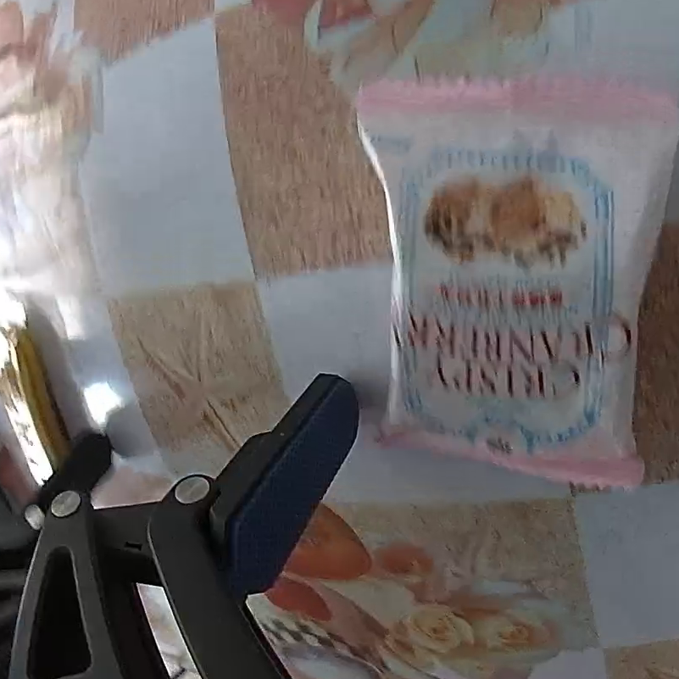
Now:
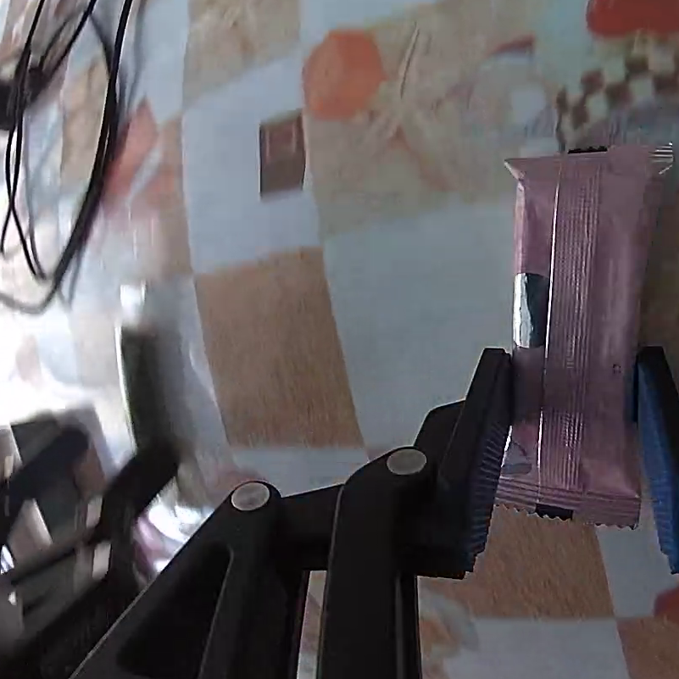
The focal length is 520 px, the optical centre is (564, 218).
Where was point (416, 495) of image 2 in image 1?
on the gripper
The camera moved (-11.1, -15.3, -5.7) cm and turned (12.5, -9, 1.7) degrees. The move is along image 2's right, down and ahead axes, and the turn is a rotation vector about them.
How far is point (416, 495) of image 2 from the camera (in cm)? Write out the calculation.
Same point in image 1: it moves with the camera, so can't triangulate
Depth by eye ≈ 6.7 cm
